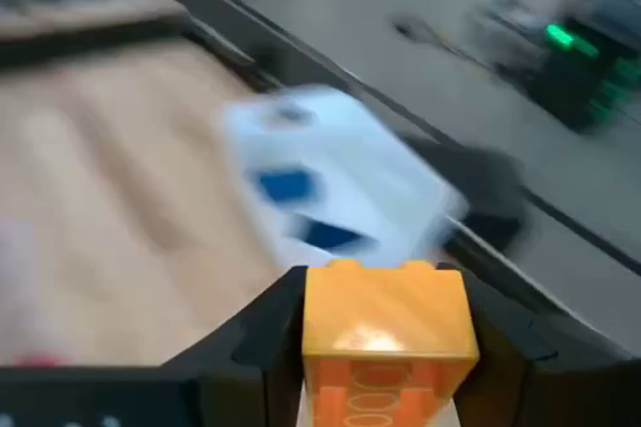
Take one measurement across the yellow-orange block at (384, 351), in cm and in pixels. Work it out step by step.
Physical size ≈ 3.2 cm
Edges: (303, 351), (478, 351)
Apparent size = 478 − 303 = 175 px
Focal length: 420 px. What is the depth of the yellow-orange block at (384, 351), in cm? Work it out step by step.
Distance from the camera = focal length × physical size ÷ apparent size = 420 × 3.2 ÷ 175 = 7.7 cm
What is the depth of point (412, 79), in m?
2.67
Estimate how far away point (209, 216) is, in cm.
40.3
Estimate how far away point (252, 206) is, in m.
0.39
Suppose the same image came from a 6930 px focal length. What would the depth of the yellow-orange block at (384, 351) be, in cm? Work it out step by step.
Distance from the camera = focal length × physical size ÷ apparent size = 6930 × 3.2 ÷ 175 = 126.7 cm
